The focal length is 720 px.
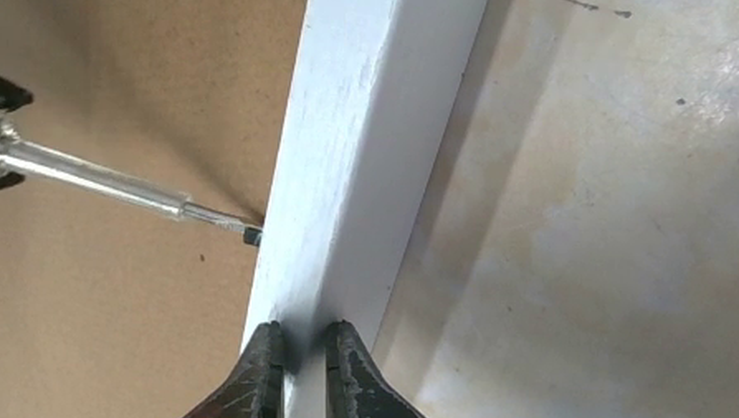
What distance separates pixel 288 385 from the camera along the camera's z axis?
5.92 inches

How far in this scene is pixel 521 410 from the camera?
5.61 inches

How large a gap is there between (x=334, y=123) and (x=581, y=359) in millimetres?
62

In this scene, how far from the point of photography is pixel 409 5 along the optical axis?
0.11 meters

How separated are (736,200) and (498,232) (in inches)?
1.64

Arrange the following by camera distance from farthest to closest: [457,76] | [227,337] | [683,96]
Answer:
[227,337], [457,76], [683,96]

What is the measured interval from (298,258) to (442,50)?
46mm

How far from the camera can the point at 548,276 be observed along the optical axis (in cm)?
13.1

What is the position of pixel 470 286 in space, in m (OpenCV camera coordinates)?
(0.020, 0.016, 0.143)

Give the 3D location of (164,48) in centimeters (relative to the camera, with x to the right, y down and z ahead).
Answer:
(-5.4, -4.2, 18.6)

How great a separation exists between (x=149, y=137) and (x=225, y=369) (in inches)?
2.74

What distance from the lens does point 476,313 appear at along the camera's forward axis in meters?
0.14

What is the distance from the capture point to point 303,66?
12.3cm

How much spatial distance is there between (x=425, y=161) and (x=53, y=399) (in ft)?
0.78

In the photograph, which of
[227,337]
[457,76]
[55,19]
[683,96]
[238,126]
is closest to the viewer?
[683,96]

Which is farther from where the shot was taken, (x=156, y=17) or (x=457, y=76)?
(x=156, y=17)

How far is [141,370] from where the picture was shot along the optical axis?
0.782ft

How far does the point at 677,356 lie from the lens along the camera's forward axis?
0.12 metres

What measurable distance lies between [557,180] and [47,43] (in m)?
0.18

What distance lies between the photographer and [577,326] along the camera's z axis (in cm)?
12.9

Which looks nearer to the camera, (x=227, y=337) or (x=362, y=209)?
(x=362, y=209)

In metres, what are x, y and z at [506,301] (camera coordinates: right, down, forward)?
(0.026, 0.018, 0.138)

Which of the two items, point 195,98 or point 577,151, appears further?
point 195,98
